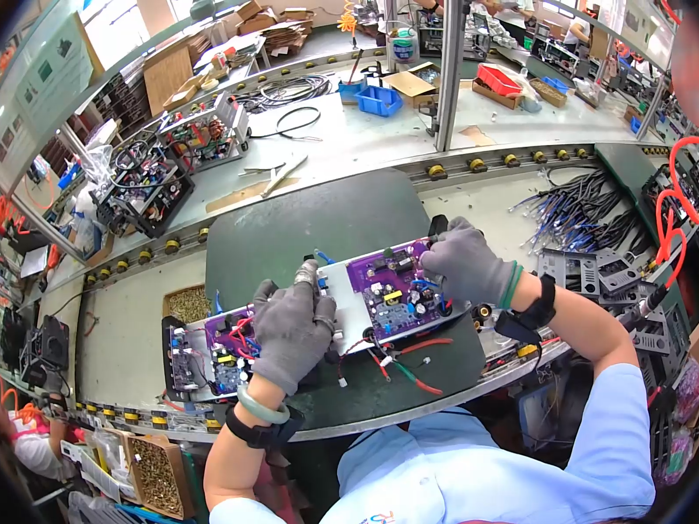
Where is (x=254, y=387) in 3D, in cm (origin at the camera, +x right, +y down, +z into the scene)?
(-11.0, 14.4, 27.0)

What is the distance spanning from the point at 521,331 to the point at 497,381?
202 millimetres

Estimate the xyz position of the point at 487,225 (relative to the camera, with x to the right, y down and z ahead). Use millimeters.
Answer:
(395, -104, 686)

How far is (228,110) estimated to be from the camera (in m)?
0.695

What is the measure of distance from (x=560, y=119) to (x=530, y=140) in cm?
35.0

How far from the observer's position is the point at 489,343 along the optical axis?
538mm

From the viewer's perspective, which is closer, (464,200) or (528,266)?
(528,266)

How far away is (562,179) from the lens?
70.4 cm

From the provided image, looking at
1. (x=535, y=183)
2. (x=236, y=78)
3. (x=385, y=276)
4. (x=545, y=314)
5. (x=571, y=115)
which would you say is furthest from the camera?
(x=236, y=78)

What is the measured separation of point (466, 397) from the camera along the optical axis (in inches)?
17.17

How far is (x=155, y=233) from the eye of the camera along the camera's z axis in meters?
0.701

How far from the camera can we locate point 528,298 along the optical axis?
26.6 centimetres

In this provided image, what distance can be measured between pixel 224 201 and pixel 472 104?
985 mm

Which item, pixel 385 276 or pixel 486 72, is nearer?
pixel 385 276

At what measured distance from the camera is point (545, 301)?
0.835 feet

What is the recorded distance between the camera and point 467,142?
73.7 cm

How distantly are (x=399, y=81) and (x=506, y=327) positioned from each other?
37.73 inches

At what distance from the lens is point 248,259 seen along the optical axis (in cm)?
64.7

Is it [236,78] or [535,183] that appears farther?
[236,78]

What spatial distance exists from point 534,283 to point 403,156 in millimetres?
592

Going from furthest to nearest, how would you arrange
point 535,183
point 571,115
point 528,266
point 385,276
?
point 571,115 → point 535,183 → point 528,266 → point 385,276

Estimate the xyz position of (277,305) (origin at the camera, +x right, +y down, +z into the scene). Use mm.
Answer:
(-90, 54, 324)

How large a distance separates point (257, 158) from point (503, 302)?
83.3cm
